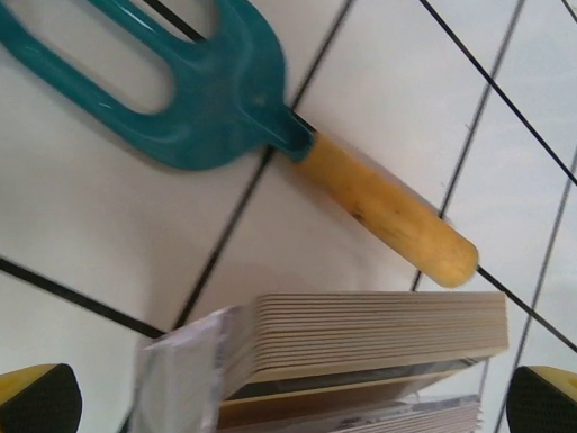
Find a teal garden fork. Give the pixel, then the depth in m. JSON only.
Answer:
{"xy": [200, 99], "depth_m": 0.156}

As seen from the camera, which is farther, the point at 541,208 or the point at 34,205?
the point at 541,208

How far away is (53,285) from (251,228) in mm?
71

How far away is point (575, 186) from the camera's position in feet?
0.992

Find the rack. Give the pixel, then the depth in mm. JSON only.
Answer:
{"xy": [171, 403], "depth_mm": 123}

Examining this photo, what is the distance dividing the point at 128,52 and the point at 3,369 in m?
0.107

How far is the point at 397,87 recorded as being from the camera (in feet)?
0.713

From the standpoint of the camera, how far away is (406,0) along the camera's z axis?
223 mm

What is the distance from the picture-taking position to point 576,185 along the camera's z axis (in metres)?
0.303

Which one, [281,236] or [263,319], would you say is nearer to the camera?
[263,319]

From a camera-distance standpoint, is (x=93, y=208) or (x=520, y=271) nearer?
(x=93, y=208)

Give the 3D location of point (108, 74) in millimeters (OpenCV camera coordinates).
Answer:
(-59, -47, 147)

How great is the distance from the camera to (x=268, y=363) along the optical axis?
90 mm

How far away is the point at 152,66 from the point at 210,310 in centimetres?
8.9

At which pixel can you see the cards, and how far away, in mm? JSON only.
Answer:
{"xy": [379, 328], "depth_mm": 105}

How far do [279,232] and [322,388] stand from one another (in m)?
0.077

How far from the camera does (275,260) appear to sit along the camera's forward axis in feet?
0.585

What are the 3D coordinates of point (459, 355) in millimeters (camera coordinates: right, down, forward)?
(47, 38, 122)

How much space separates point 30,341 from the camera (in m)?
0.133

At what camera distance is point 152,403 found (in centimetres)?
14.2
